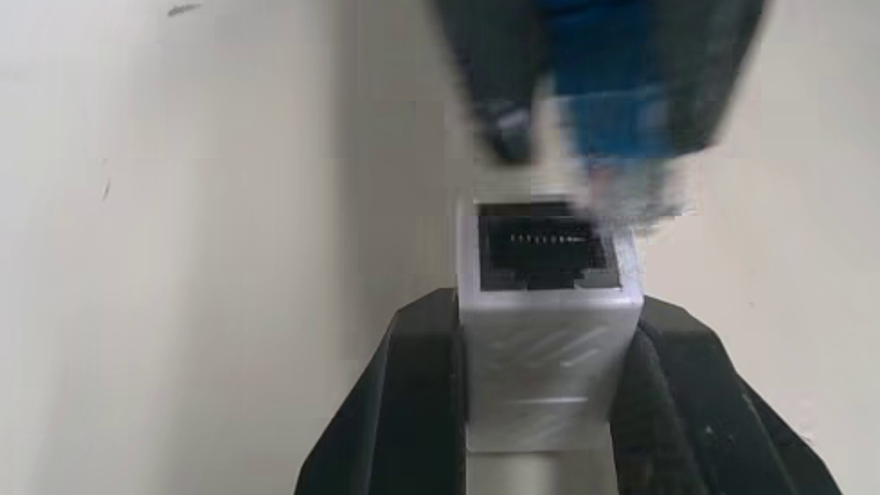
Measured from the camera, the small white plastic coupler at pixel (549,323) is 8.0cm away.
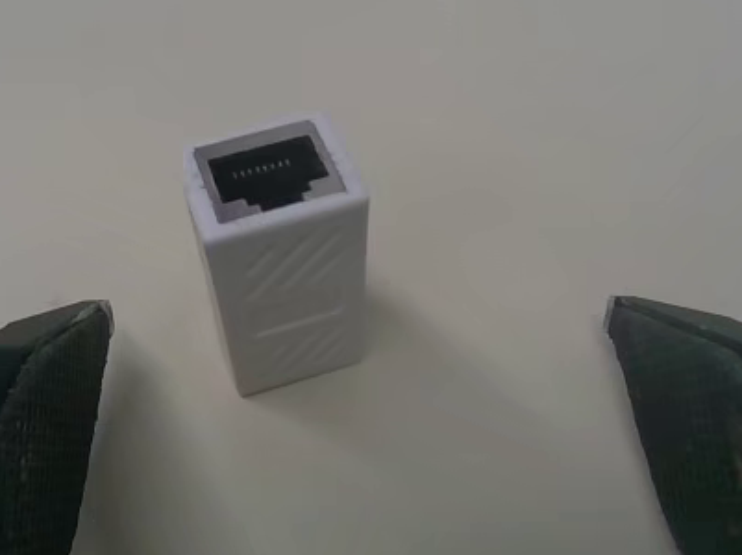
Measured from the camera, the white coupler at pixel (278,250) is 8.8cm away.
